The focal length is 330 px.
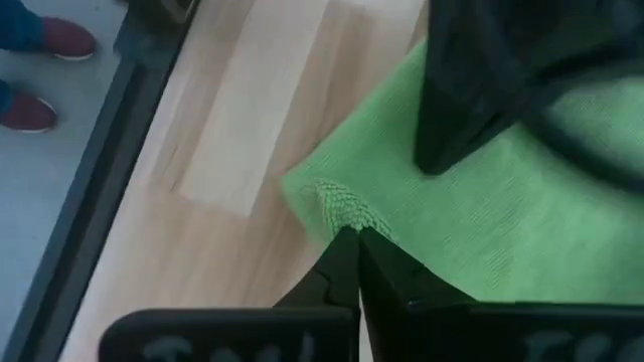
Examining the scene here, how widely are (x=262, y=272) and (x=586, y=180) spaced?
0.535 ft

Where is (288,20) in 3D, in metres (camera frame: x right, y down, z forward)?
(-0.016, -0.075, 0.152)

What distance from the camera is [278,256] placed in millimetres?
148

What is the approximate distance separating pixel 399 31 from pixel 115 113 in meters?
0.135

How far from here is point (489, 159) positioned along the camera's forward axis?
0.155 metres

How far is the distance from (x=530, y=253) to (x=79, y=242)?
0.673 feet

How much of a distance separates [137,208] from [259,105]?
2.76 inches

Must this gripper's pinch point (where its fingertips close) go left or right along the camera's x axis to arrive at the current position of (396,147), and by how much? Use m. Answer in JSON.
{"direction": "right", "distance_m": 0.024}

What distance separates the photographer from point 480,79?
0.350 feet

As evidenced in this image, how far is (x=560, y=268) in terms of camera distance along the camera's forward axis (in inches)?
6.21

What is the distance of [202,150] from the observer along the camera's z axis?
0.479 ft

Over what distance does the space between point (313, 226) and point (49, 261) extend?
0.112 m

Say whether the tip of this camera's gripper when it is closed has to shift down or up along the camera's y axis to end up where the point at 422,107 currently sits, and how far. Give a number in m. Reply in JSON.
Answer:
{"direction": "up", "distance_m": 0.049}

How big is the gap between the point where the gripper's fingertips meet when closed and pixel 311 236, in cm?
4.4

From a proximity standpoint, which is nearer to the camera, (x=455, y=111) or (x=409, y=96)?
(x=455, y=111)

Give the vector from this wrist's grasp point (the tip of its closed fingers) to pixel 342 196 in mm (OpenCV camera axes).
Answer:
(-2, -12, 32)

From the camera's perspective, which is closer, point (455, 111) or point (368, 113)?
point (455, 111)

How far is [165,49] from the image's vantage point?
0.468 ft

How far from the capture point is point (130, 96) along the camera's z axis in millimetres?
142

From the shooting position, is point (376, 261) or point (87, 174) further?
point (87, 174)

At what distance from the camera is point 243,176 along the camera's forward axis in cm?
14.8

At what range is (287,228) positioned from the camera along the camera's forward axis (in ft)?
0.489

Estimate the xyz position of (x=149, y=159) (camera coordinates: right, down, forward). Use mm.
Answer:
(-76, -10, 143)

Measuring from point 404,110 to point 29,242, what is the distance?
18.1cm

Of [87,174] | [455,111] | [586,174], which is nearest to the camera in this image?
[455,111]

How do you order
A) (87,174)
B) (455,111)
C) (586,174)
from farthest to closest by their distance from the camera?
1. (586,174)
2. (87,174)
3. (455,111)

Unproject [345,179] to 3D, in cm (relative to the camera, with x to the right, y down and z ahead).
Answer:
(1.0, -0.1, 14.8)
